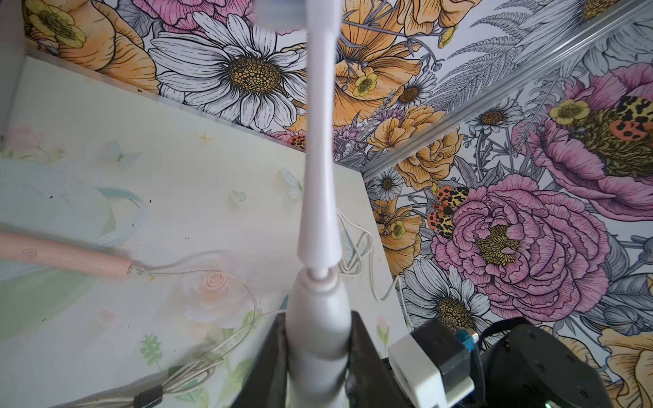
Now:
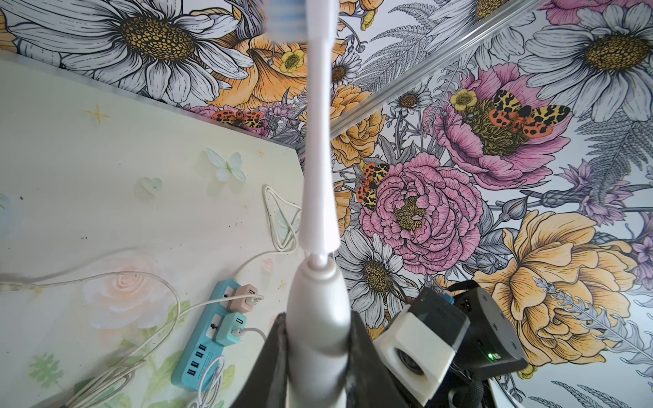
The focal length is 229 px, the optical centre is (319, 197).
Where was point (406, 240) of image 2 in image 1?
[494, 277]
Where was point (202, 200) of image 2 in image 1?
[277, 215]
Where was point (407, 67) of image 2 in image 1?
[490, 82]
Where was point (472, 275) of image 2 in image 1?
[599, 334]
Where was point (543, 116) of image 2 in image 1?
out of view
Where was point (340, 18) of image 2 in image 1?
[416, 39]
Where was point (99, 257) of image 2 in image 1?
[196, 257]
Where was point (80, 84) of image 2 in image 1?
[194, 115]
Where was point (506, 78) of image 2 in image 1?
[635, 82]
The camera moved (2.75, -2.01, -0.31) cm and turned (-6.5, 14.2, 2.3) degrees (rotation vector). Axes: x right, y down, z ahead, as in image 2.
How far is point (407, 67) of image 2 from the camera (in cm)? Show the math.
In image 1: (490, 82)
Lens distortion: small, but non-square pixels can throw off triangulation
Depth by eye ≈ 69.6 cm
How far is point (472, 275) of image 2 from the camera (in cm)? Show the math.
In image 1: (599, 334)
Lens distortion: small, but non-square pixels can throw off triangulation
Depth by eye ≈ 63.1 cm
